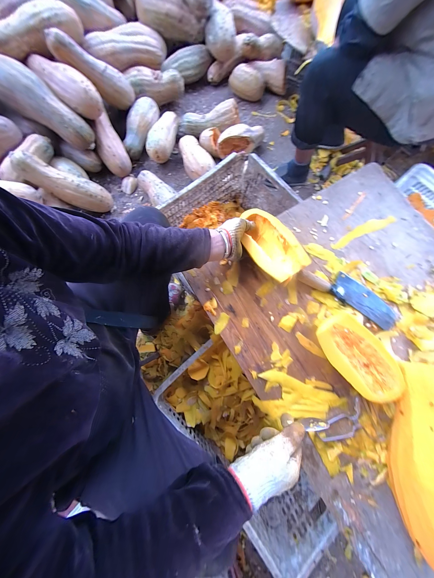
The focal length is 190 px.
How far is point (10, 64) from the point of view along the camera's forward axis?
0.63 m

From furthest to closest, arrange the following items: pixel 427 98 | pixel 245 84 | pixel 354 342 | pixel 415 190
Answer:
pixel 245 84, pixel 415 190, pixel 427 98, pixel 354 342

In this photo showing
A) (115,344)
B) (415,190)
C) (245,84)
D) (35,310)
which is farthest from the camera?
(245,84)

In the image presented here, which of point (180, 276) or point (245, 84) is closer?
point (180, 276)

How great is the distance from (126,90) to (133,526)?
1.34 meters

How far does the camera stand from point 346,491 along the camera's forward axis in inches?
15.82

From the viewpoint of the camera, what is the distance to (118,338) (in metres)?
0.39

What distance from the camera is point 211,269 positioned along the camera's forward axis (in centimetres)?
50.2

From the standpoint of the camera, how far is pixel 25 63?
0.68 meters

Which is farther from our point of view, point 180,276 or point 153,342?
point 153,342

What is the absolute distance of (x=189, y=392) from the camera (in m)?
0.56

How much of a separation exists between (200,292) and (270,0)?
5.793ft

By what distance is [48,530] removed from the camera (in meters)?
0.17

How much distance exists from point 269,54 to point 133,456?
5.877ft

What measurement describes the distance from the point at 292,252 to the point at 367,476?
0.51m

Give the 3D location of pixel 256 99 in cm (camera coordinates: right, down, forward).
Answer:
(22.8, -110.7, 110.1)

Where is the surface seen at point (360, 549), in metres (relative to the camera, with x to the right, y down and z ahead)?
(0.291, 0.529, 0.382)

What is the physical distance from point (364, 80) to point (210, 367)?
952 millimetres

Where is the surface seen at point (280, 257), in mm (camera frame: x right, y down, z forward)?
(149, -74, 442)

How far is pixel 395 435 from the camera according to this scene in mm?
385

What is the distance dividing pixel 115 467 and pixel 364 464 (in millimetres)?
513

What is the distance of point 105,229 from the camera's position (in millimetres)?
311

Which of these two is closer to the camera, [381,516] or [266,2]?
[381,516]
